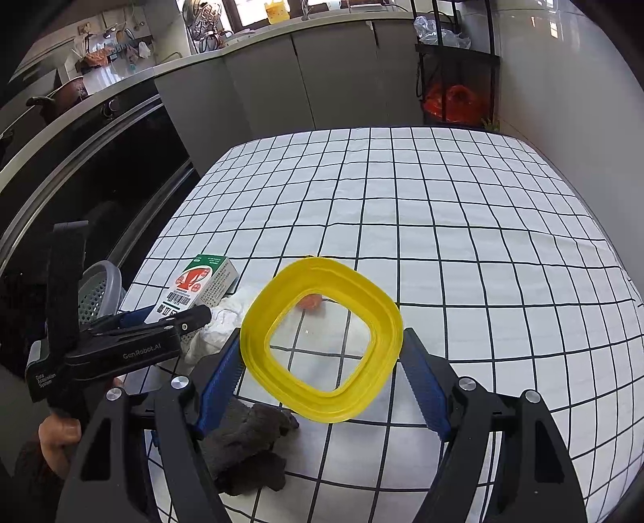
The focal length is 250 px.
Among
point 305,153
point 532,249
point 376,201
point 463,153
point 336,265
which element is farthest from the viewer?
point 305,153

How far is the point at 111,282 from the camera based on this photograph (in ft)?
0.890

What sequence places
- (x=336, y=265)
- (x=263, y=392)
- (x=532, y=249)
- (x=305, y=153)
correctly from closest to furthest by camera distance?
(x=336, y=265)
(x=263, y=392)
(x=532, y=249)
(x=305, y=153)

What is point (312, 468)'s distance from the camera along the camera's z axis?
12.8cm

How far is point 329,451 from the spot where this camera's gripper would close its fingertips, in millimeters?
80

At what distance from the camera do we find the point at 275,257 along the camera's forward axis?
0.830 feet

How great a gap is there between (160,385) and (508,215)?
0.417 metres

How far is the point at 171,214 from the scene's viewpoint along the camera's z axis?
0.702 m

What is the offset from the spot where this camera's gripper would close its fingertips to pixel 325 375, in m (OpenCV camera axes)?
(0.001, 0.036, 0.040)

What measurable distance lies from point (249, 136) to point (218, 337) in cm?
126.5

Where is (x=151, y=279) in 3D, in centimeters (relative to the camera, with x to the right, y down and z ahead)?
(-23.6, 0.5, 28.1)

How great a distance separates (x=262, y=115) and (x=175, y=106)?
0.521 meters

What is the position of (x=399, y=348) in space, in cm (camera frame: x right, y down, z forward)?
(3.6, 3.5, 10.9)

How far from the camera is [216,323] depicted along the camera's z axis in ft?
0.624

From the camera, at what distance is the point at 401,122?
95.7cm

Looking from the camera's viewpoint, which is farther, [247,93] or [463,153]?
[247,93]

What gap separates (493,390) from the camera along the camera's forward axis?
0.132m

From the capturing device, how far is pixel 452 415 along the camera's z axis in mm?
62

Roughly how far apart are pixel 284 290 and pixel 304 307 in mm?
82

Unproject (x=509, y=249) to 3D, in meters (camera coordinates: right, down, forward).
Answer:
(0.189, -0.026, 0.198)

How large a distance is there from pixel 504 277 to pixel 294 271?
189 millimetres

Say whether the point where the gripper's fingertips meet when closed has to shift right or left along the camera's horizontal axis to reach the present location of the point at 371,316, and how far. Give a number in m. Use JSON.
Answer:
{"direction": "right", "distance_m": 0.023}

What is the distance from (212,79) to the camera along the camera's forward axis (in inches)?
29.54

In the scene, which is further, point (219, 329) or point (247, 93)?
point (247, 93)

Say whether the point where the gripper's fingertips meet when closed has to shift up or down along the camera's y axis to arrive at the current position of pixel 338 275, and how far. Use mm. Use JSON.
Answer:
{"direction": "up", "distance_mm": 36}

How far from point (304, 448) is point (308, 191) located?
11.48 inches

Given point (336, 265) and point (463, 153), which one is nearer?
point (336, 265)
